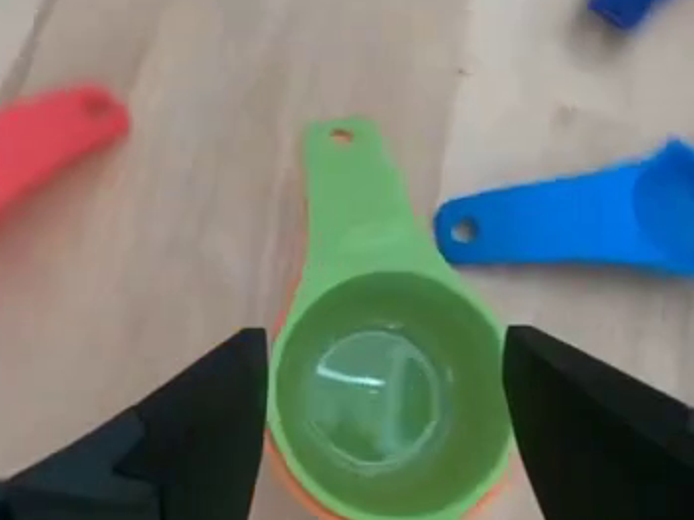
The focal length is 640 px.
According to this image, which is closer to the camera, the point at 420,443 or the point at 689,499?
the point at 689,499

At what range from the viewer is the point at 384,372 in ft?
0.78

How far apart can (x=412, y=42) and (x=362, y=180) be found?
0.11 meters

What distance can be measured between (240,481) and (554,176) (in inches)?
9.25

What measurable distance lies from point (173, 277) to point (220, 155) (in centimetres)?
5.6

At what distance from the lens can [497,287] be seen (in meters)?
0.27

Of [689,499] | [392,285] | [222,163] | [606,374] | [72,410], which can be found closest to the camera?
[689,499]

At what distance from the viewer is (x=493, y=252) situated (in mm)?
261

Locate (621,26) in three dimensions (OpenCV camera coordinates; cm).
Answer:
(13.0, -11.0, 30.4)

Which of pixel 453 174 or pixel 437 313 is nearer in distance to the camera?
pixel 437 313

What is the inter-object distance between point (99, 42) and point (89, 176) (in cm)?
6.5

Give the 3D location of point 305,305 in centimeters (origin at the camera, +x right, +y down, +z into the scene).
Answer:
(-1.3, 1.4, 19.9)

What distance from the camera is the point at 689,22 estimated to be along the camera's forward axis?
0.32 meters

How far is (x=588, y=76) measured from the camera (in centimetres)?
30.1

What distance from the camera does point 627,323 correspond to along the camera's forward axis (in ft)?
0.89

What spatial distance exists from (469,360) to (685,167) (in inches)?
5.30

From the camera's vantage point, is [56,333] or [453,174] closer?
[56,333]

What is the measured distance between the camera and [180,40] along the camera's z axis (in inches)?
11.12

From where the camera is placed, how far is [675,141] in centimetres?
27.3

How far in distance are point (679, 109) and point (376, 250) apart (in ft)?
0.60

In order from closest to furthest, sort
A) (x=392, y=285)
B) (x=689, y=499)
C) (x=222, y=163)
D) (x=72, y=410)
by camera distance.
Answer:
(x=689, y=499) → (x=392, y=285) → (x=72, y=410) → (x=222, y=163)

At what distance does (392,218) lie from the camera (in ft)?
0.70

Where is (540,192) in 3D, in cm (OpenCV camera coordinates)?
(7.9, -2.8, 26.5)
